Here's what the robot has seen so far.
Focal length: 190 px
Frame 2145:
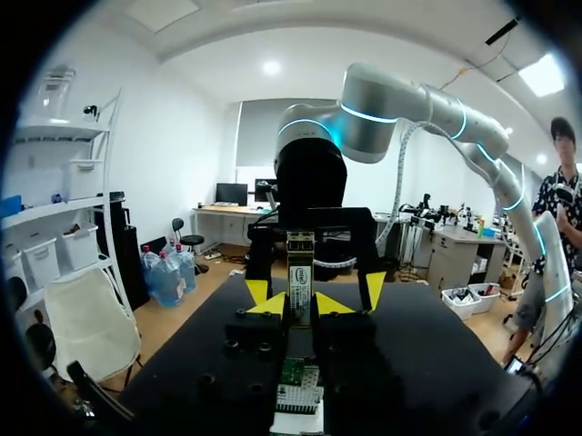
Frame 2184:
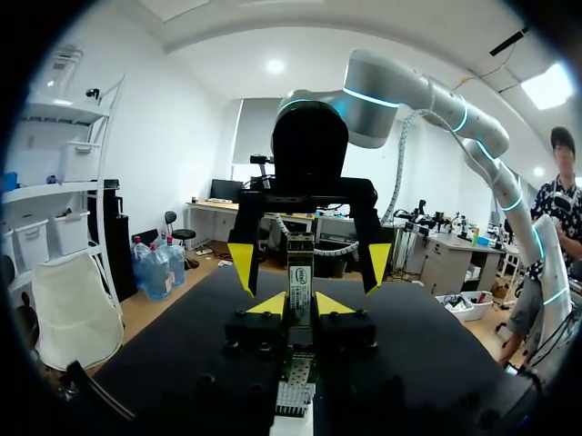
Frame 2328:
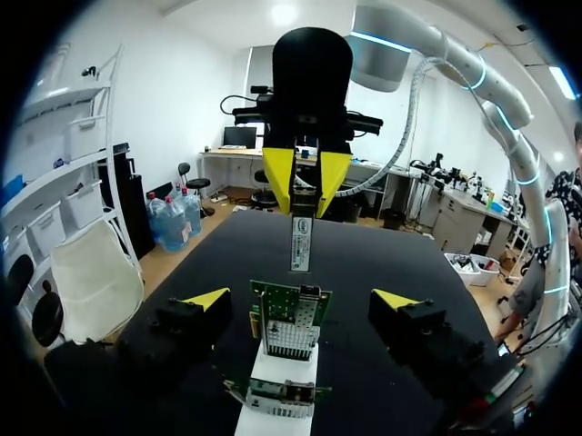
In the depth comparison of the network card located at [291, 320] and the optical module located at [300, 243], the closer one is the optical module.
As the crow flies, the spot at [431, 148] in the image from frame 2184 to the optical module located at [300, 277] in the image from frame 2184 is 346.3 centimetres.
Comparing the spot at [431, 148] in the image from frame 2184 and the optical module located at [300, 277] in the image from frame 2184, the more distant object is the spot at [431, 148] in the image from frame 2184.
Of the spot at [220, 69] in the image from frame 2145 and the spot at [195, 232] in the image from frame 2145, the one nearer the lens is the spot at [220, 69] in the image from frame 2145.
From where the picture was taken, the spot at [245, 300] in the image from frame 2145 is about 46.0 centimetres away.
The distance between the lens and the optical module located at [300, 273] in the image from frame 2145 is 9.9 centimetres.
